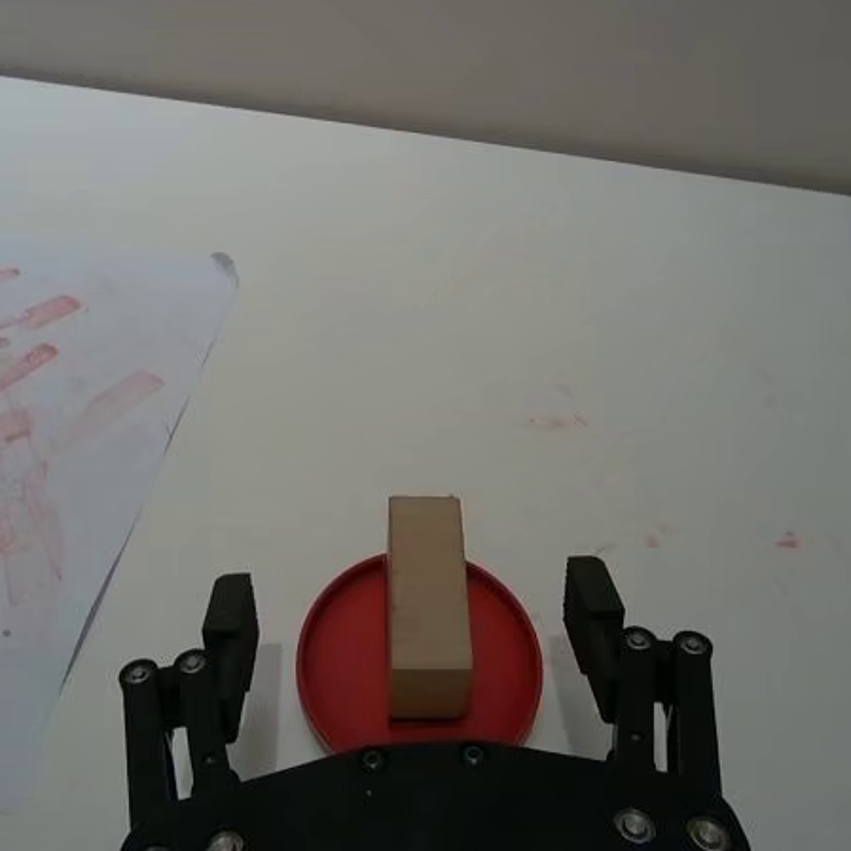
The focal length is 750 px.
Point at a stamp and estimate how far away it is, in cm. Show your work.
Pixel: (427, 577)
Edges: (426, 498), (432, 719)
Size in the image = sqrt((432 - 426)^2 + (719 - 498)^2) = 221 px
Real size: about 5.5 cm
Depth = focal length * real size / size in the image = 750 * 5.5 / 221 = 18.7 cm
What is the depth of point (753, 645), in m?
0.208
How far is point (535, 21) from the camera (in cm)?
34.0
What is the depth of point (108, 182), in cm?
34.8
